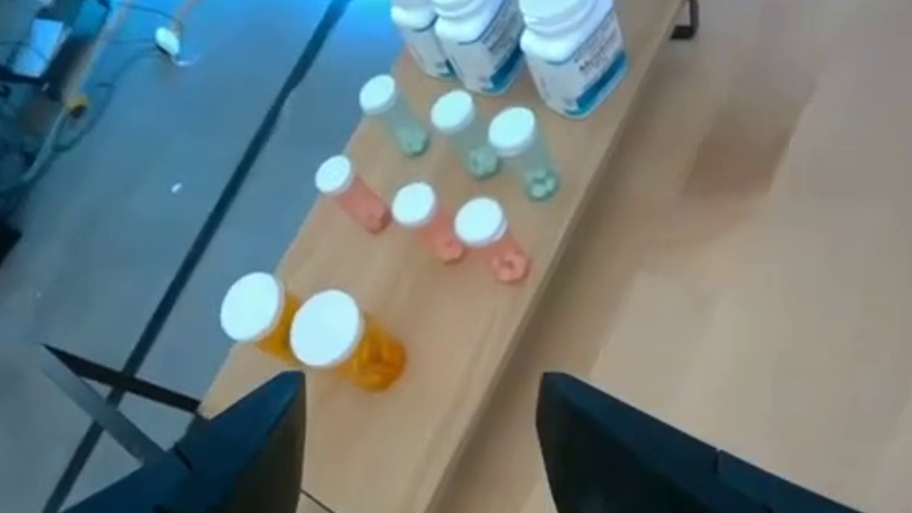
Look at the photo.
How far across, left or right, is the white bottle @ (575, 48) from the jaws?
Right by 10.7 centimetres.

How far must I translate sideways so my jaws align with the small medicine bottle @ (340, 341)?
Left by 2.4 centimetres.

What distance along the pointing axis separates the jaws from the white bottle @ (575, 48)?
27.8 centimetres.

Which vertical way does the arm shift, in its camera's picture, to aim straight at the white bottle @ (575, 48)?
Up.

The small medicine bottle @ (340, 341): how far in front of the fingers, along the direction the hand points?
21.3 centimetres.

